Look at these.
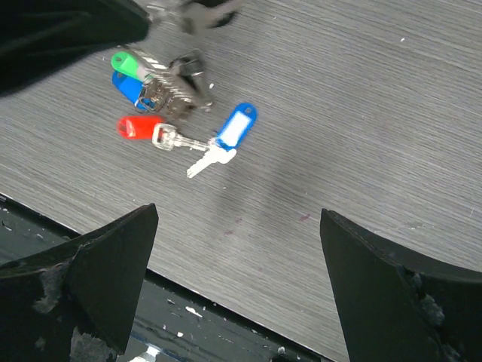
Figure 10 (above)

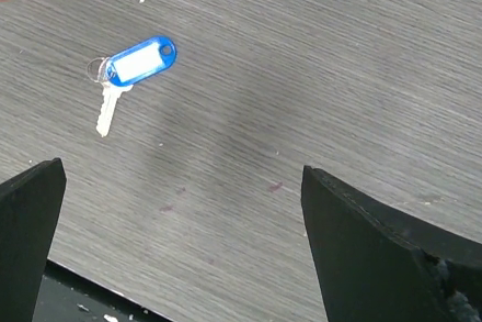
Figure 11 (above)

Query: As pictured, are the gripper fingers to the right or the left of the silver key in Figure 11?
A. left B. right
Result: B
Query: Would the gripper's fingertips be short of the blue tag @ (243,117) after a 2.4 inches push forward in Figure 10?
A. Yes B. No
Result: A
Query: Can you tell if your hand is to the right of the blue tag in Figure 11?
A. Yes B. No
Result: A
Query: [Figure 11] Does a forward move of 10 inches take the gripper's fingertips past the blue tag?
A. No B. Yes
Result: B
